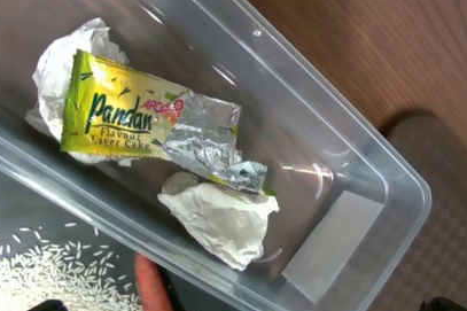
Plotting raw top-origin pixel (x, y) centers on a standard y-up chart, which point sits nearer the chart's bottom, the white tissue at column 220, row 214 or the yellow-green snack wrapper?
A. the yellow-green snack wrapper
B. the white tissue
A. the yellow-green snack wrapper
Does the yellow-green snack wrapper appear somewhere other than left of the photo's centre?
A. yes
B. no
B. no
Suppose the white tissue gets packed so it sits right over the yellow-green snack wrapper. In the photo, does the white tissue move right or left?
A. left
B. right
A. left
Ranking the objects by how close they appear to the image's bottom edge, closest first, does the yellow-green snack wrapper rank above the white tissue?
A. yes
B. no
B. no
